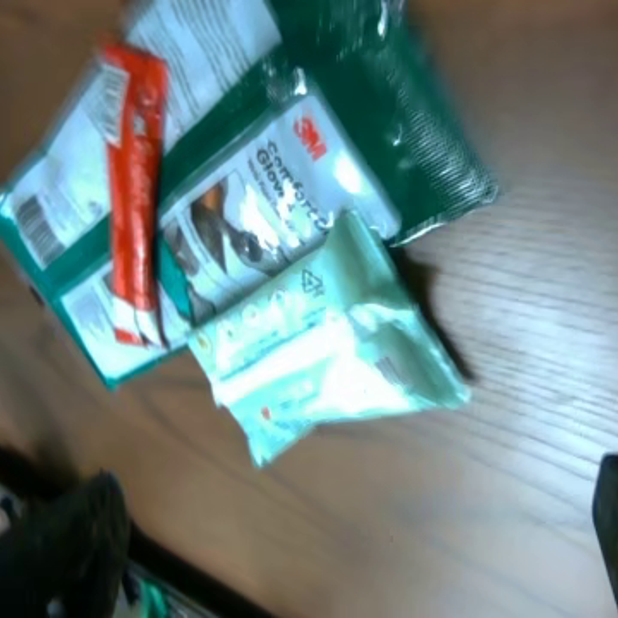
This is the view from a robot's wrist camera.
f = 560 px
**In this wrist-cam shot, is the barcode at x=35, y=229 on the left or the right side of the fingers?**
left

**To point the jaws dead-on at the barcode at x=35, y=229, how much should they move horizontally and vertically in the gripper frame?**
left 18.7 centimetres / down 2.3 centimetres

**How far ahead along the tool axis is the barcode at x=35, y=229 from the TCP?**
around 24.4 centimetres

